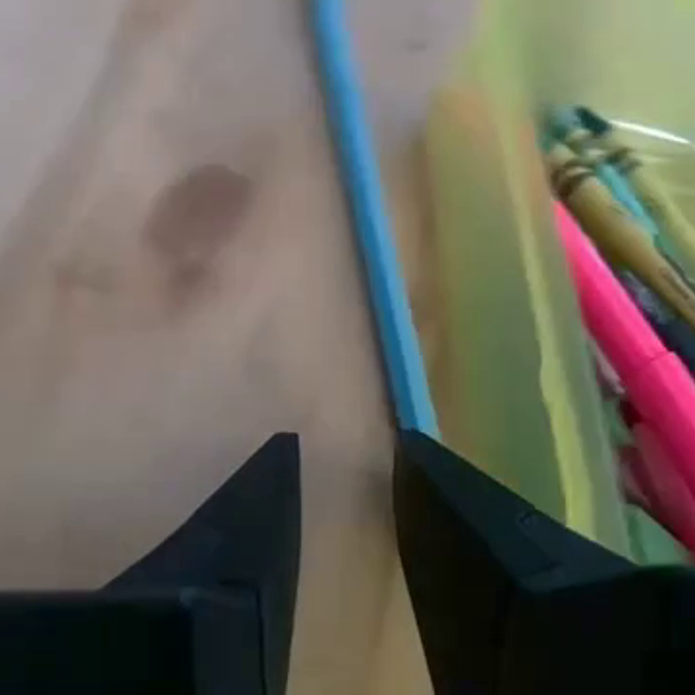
<question>Could you tell me the side and height adjustment to line the gripper up with the grey-blue pencil at 360,211?
A. right by 7 millimetres, then down by 36 millimetres
B. right by 7 millimetres, then up by 36 millimetres</question>
<answer>B</answer>
<question>What's the along-axis gap between the gripper tips and the grey-blue pencil at 360,211?
A. 161 millimetres
B. 48 millimetres
C. 88 millimetres
D. 294 millimetres</question>
<answer>B</answer>
